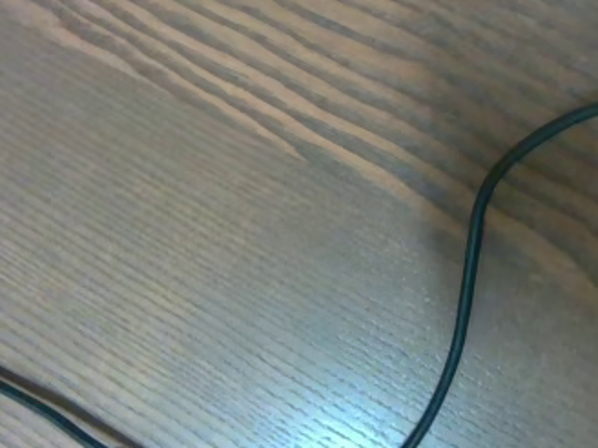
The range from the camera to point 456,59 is 23cm.
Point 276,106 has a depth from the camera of 25cm.
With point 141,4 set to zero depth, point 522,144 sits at -5cm.
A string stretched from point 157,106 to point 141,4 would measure 5cm.
